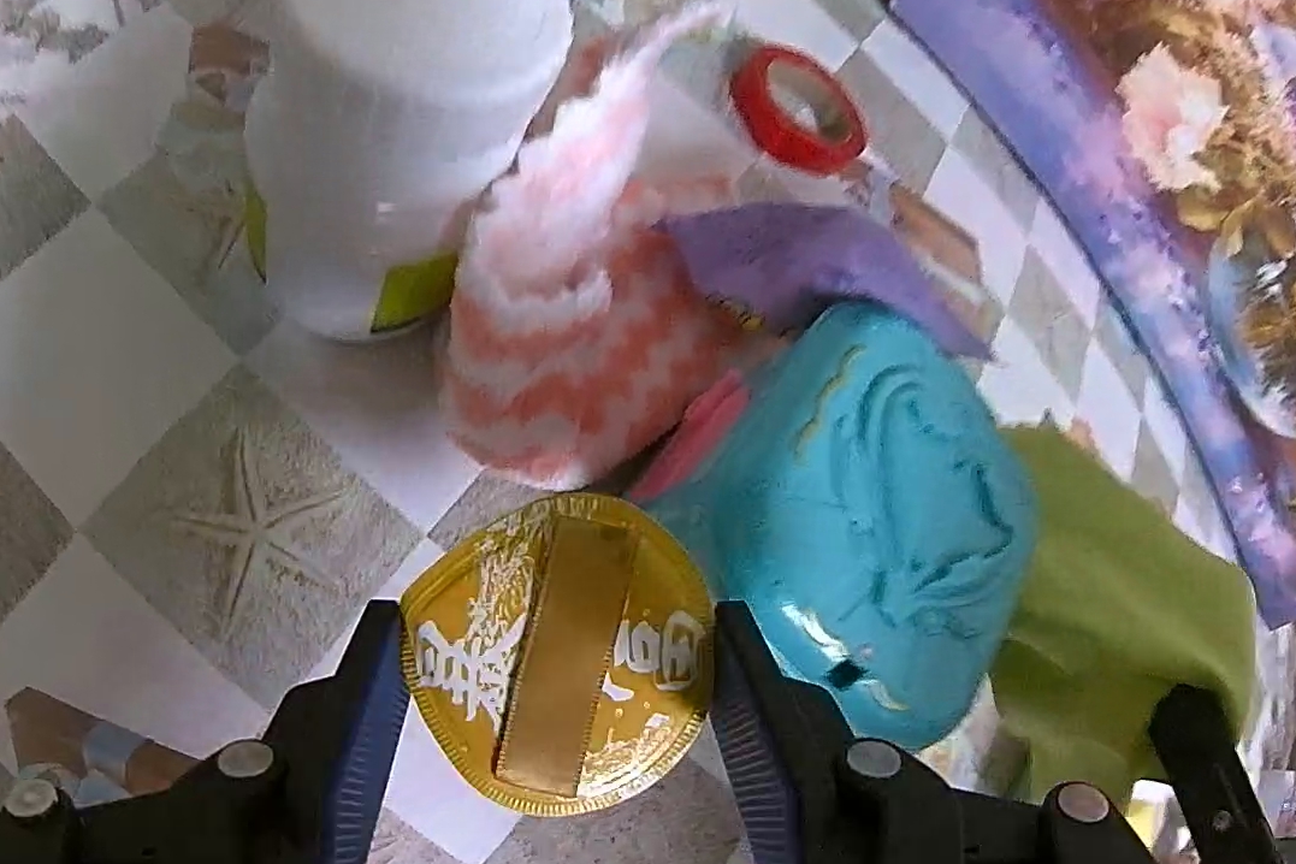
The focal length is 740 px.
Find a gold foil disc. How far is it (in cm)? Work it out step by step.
Position in the image: (477, 605)
Edges: (430, 730), (704, 585)
Span in the image = √((704 - 430)² + (730 - 585)²) = 310 px
Actual span ≈ 4.8 cm
Distance from the camera = focal length × actual span / span in the image = 740 × 4.8 / 310 = 11.5 cm
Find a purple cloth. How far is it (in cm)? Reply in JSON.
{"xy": [777, 264], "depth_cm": 17.7}
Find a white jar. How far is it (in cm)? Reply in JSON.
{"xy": [422, 30], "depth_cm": 10.1}
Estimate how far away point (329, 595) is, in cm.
17.4
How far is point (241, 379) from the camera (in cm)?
17.8
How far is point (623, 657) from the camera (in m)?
0.107
